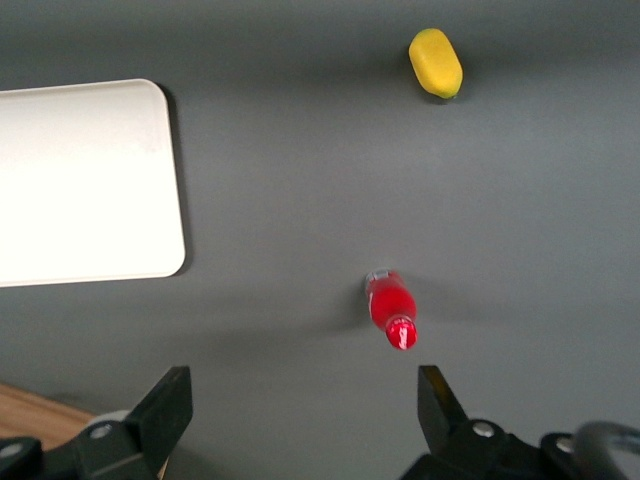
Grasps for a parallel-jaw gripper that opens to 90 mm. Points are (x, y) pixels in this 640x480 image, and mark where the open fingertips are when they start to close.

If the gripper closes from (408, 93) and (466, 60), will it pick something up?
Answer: Yes

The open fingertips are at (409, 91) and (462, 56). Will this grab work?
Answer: Yes

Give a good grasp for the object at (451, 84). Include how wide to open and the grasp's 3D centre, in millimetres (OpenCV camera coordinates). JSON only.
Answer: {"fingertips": [[399, 71], [469, 72]], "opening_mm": 87, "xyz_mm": [137, -210, 478]}

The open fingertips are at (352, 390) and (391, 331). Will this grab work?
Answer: No

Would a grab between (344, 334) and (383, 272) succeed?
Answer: No

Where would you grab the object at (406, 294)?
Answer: [[373, 330], [419, 310]]

